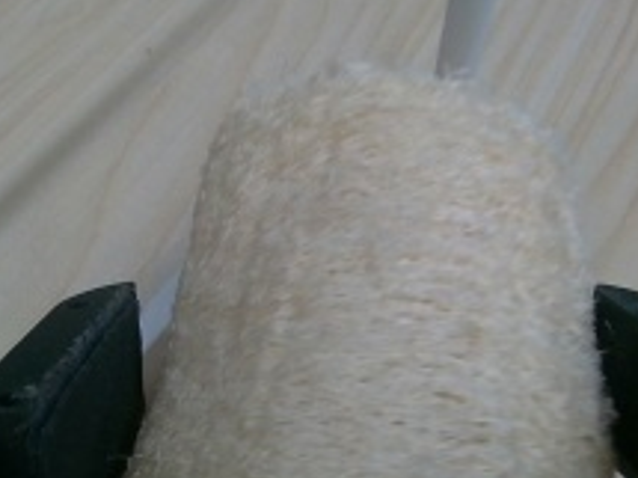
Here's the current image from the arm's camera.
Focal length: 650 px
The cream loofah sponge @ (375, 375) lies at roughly 0.06m from the camera.
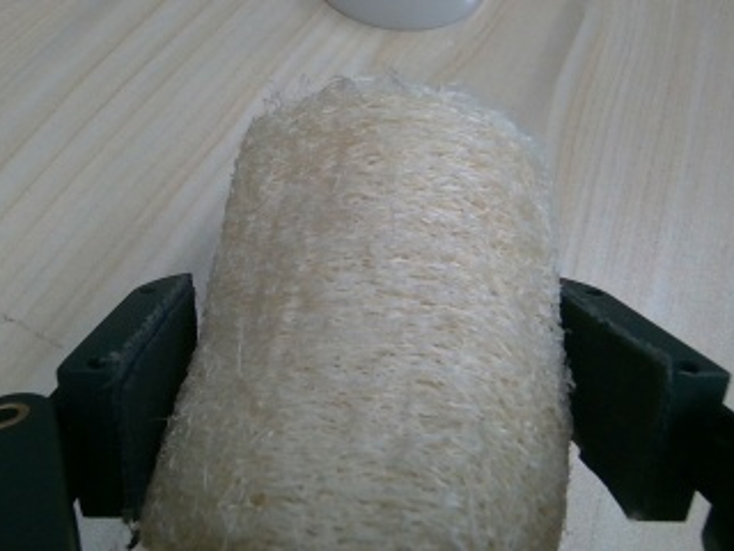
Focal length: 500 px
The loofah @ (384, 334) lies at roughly 0.06m from the camera.
